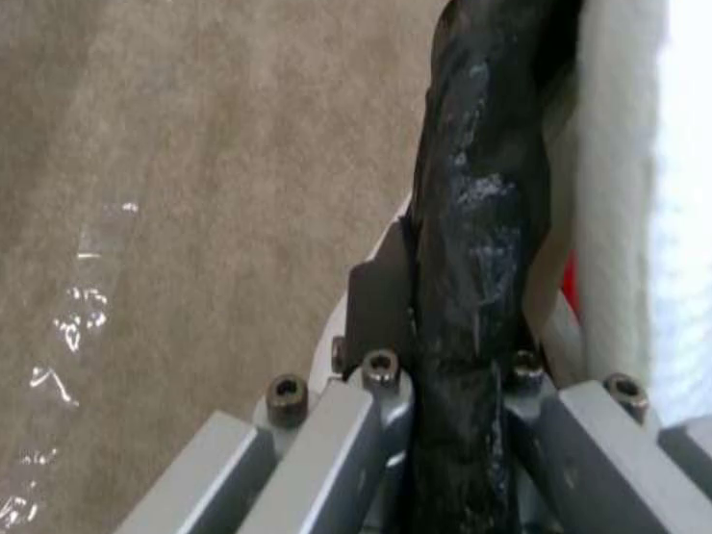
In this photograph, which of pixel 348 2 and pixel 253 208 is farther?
pixel 348 2

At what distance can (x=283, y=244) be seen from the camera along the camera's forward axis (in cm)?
59.9

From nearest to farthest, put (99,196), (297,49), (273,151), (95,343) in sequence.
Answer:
(95,343), (99,196), (273,151), (297,49)

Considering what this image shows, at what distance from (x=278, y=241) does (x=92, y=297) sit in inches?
8.27

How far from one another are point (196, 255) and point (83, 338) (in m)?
0.13

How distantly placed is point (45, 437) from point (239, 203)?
0.906 ft

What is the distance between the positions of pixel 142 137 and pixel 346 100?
0.28m

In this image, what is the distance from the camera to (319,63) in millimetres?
726

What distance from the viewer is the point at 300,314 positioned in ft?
1.88

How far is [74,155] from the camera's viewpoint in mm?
581

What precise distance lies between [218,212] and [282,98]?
0.17 meters

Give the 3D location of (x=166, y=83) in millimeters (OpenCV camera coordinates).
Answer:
(-258, -188, 648)

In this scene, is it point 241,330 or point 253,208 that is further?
point 253,208

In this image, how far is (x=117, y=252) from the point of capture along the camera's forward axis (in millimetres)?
548

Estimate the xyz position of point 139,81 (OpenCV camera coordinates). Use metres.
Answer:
(-0.291, -0.188, 0.640)

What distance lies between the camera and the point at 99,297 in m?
0.53

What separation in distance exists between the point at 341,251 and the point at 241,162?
161mm

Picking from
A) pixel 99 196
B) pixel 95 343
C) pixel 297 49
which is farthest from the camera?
pixel 297 49

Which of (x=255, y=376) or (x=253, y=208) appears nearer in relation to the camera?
(x=255, y=376)

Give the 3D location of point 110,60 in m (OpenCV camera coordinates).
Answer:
(-0.332, -0.210, 0.643)

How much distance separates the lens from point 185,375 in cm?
51.7

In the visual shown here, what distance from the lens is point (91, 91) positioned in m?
0.62

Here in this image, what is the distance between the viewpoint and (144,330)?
0.52 m
